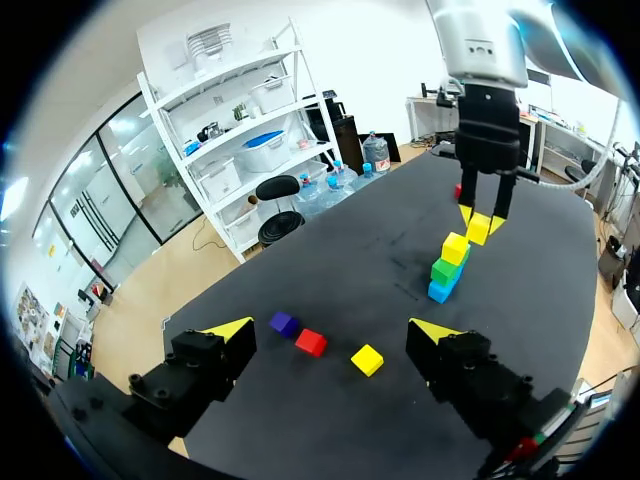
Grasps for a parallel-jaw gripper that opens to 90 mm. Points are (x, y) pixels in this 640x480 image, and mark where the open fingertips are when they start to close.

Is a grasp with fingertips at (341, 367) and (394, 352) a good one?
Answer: Yes

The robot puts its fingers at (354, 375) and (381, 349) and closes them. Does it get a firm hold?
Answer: Yes

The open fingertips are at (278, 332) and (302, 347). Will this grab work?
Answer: No

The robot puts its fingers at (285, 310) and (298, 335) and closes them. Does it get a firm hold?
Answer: Yes

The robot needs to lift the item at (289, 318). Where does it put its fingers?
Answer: [[264, 332], [309, 316]]

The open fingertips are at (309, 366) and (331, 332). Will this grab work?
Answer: Yes

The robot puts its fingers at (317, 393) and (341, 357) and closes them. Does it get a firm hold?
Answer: No

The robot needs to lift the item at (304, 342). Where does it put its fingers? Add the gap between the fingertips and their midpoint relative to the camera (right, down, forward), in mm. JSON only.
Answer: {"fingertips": [[297, 336], [330, 355]], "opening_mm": 65, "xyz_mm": [-25, 153, 292]}

